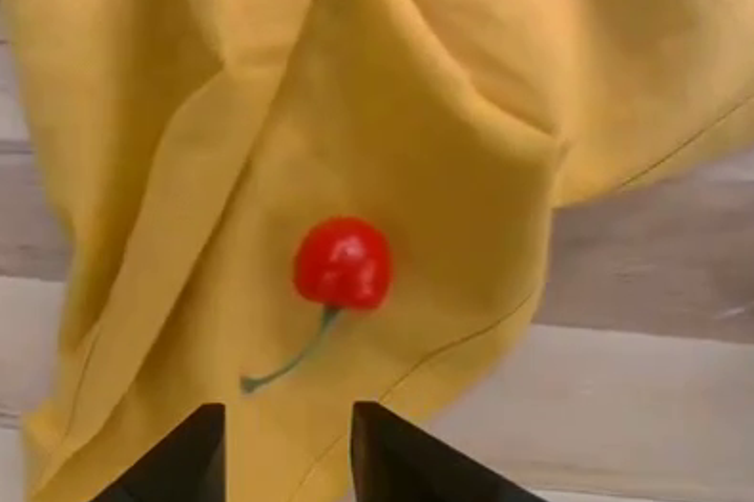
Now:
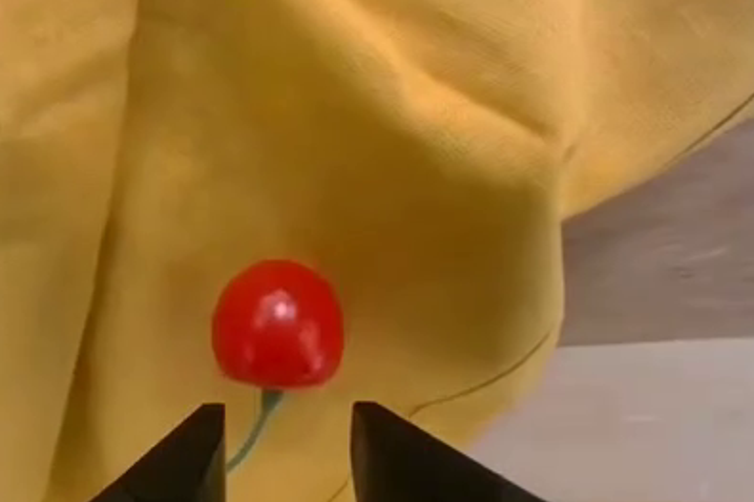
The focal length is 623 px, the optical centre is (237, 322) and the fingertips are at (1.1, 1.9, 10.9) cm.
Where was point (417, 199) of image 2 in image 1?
[457, 178]
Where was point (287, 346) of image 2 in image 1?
[351, 276]
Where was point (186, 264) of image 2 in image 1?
[280, 214]
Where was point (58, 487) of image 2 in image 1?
[140, 382]
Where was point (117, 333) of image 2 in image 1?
[229, 249]
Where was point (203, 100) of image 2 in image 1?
[319, 99]
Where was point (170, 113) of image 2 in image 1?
[297, 106]
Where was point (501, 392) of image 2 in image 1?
[493, 339]
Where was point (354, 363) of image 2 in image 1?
[392, 300]
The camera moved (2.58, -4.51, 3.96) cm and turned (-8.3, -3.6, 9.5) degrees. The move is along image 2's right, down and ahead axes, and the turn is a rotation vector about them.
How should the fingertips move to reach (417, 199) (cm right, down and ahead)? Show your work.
In image 1: (457, 178)
Lens distortion: small
Without the rotation = (457, 178) rotated by (8.3, 3.6, -9.5) degrees = (478, 33)
Shift in y = 33 - 199 = -166 px
Pixels from centre = 33 - 322 = -289 px
Depth = (focal length * move down - pixels from centre * move ahead) / shift = (623 * (-4.51) - (-289) * 3.96) / (-166) = (-2809.73 - (-1144.44)) / (-166) = -1665.29 / (-166) = 10.0 cm
Right of the camera = (x - centre x) * depth / focal length = (417 - 237) * 10.0 / 623 = 2.9 cm
Down from the camera = (y - centre y) * depth / focal length = (199 - 322) * 10.0 / 623 = -2.0 cm
From the fingertips = (right, down, depth) - fingertips = (2.9, -2.0, 10.0) - (1.1, 1.9, 10.9) = (1.8, -3.9, -0.9) cm
Between the fingers? no
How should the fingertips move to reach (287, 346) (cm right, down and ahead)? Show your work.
In image 1: (351, 276)
Lens distortion: small
Without the rotation = (351, 276) rotated by (8.3, 3.6, -9.5) degrees = (378, 160)
Shift in y = 160 - 346 = -186 px
Pixels from centre = 160 - 322 = -162 px
Depth = (focal length * move down - pixels from centre * move ahead) / shift = (623 * (-4.51) - (-162) * 3.96) / (-186) = (-2809.73 - (-641.52)) / (-186) = -2168.21 / (-186) = 11.7 cm
Right of the camera = (x - centre x) * depth / focal length = (287 - 237) * 11.7 / 623 = 0.9 cm
Down from the camera = (y - centre y) * depth / focal length = (346 - 322) * 11.7 / 623 = 0.5 cm
From the fingertips = (right, down, depth) - fingertips = (0.9, 0.5, 11.7) - (1.1, 1.9, 10.9) = (-0.2, -1.4, 0.8) cm
Between the fingers? maybe
